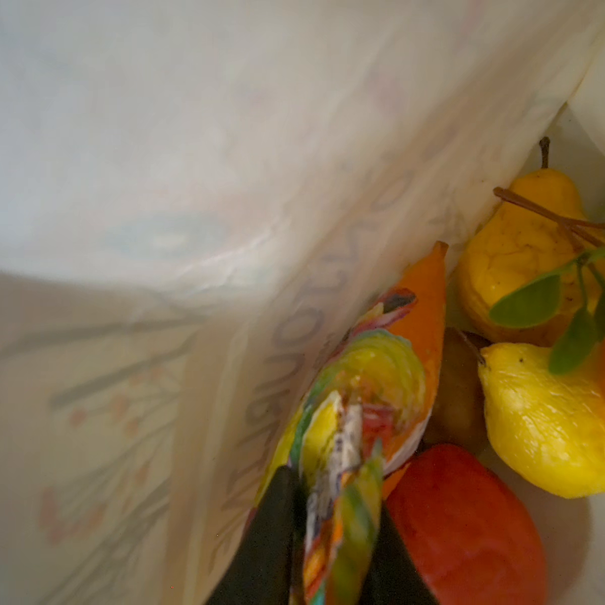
With 1 centimetre more along my pointing direction, would I still be short of the red fruit at (464, 524)?
[A] Yes [B] No
Answer: A
In end-effector terms, how much left/right and up/down until the tool tip points at the red fruit at (464, 524)?
[A] left: 5.9 centimetres, up: 5.2 centimetres [B] right: 5.9 centimetres, up: 5.2 centimetres [C] right: 5.9 centimetres, down: 5.2 centimetres [D] left: 5.9 centimetres, down: 5.2 centimetres
Answer: C
In which direction and by how much should the end effector translate sideways to align with the yellow fruit at (558, 437)?
[A] left: 8.9 centimetres [B] right: 8.9 centimetres
Answer: B
How far forward until the jaws are level with the yellow fruit at (558, 437)?
[A] 1.6 centimetres [B] 0.6 centimetres [C] 1.0 centimetres [D] 2.6 centimetres
Answer: D
